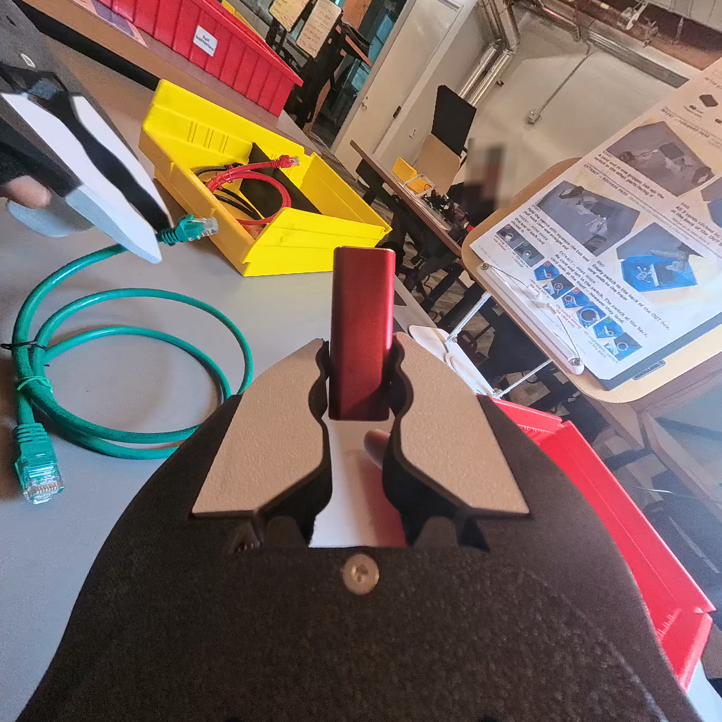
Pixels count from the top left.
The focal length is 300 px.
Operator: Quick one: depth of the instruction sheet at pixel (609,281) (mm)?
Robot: Approx. 421 millimetres.
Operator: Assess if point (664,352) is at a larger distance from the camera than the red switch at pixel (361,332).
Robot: Yes.
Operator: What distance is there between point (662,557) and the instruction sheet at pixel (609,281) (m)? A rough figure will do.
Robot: Approx. 0.34 metres.
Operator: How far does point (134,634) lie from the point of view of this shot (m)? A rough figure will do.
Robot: Approx. 0.04 metres.
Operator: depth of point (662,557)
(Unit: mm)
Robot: Approx. 325 millimetres.
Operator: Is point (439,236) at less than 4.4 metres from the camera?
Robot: Yes.
